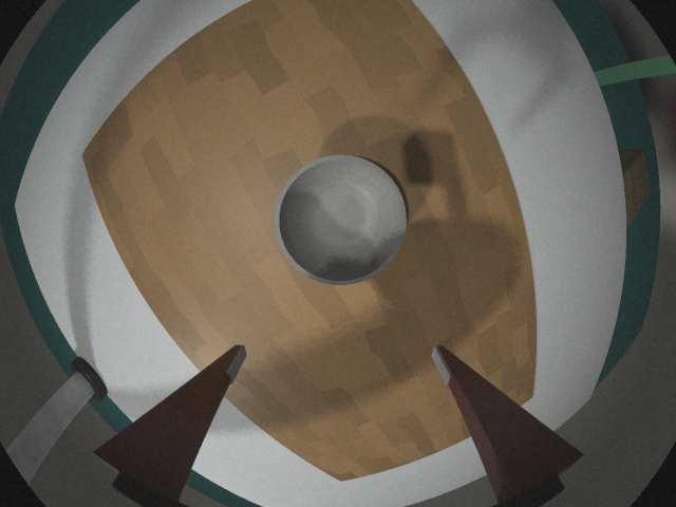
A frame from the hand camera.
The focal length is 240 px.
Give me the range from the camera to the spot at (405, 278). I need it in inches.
The depth is 7.3 in.
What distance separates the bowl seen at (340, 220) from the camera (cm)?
I'd say 16.8 cm.
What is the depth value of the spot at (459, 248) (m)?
0.180 m or so.
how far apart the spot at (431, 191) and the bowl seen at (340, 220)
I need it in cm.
Straight line: 7.2 cm.
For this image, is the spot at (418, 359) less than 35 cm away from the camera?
yes
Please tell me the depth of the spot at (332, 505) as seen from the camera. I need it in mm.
Somewhere near 347 mm.
